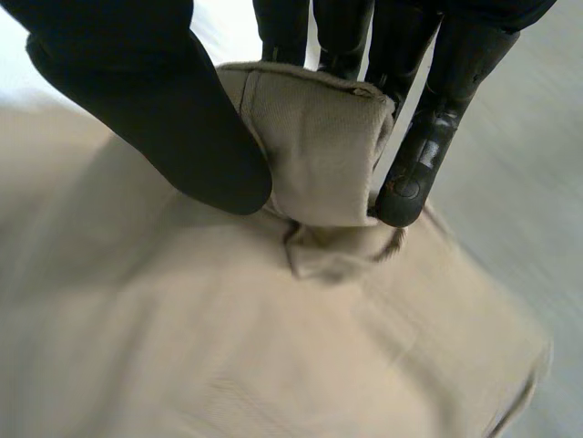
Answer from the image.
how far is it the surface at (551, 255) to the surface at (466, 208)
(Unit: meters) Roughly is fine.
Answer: The distance separating the surface at (551, 255) and the surface at (466, 208) is roughly 0.14 m.
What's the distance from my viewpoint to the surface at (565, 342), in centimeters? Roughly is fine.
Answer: The z-distance from the camera to the surface at (565, 342) is 54 cm.
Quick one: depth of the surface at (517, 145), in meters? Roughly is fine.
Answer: Looking through the camera, the surface at (517, 145) is about 0.58 m away.
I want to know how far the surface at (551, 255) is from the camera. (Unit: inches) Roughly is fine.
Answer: The camera sees the surface at (551, 255) at a depth of 22 in.
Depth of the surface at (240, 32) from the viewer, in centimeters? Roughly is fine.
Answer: The depth of the surface at (240, 32) is 57 cm.
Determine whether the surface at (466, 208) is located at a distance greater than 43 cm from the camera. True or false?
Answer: true
